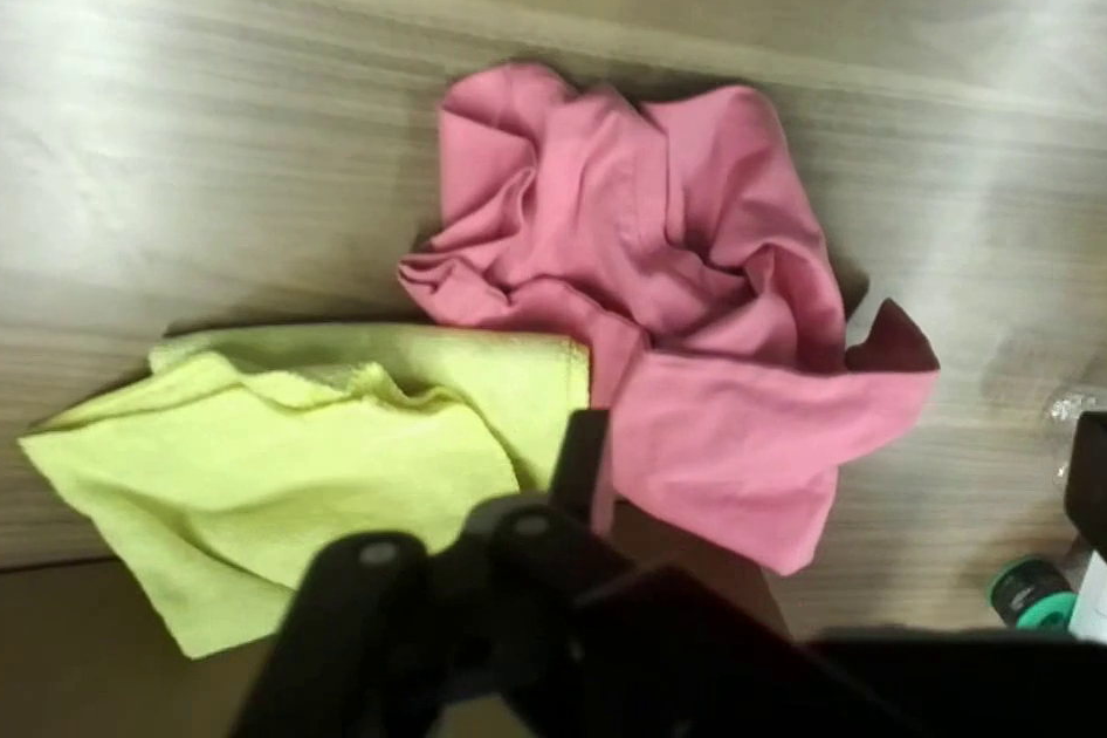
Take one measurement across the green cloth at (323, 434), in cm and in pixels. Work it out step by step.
Real size: about 17.4 cm
Endpoints: (107, 541), (527, 334)
Apparent size = sqrt((527 - 107)^2 + (541 - 334)^2) = 468 px
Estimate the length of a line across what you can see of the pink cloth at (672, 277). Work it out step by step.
Real size: about 20.6 cm
Endpoints: (463, 81), (862, 455)
Apparent size = sqrt((862 - 463)^2 + (455 - 81)^2) = 547 px
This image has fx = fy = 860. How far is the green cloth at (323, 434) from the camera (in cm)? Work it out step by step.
Depth = focal length * real size / apparent size = 860 * 17.4 / 468 = 32.0 cm
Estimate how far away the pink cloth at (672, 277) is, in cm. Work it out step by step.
Depth = focal length * real size / apparent size = 860 * 20.6 / 547 = 32.4 cm
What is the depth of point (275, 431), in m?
0.32
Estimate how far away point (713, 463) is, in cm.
33.4
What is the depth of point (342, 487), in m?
0.34
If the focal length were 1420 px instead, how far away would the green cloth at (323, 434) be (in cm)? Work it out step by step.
Depth = focal length * real size / apparent size = 1420 * 17.4 / 468 = 52.8 cm
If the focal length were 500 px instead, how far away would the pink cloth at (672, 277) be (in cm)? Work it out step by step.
Depth = focal length * real size / apparent size = 500 * 20.6 / 547 = 18.8 cm
